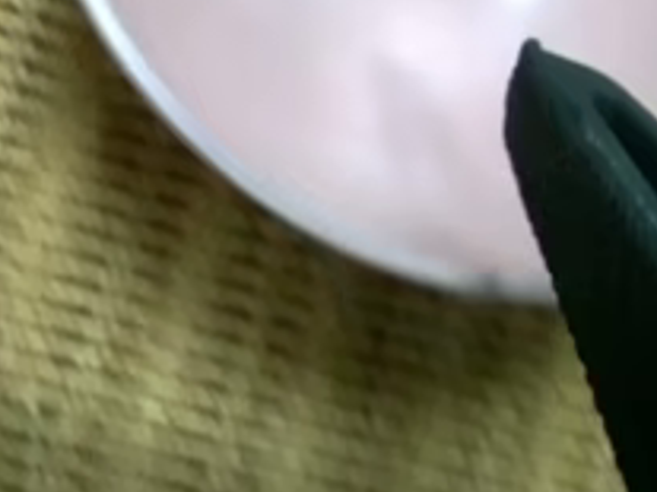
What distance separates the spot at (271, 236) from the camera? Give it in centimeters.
21cm

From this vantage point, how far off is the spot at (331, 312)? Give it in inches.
9in

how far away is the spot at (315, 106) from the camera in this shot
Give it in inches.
8in

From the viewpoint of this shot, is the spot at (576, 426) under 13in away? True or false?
True

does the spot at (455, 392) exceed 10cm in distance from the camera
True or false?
True

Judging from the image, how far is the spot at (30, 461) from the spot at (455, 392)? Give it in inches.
4in

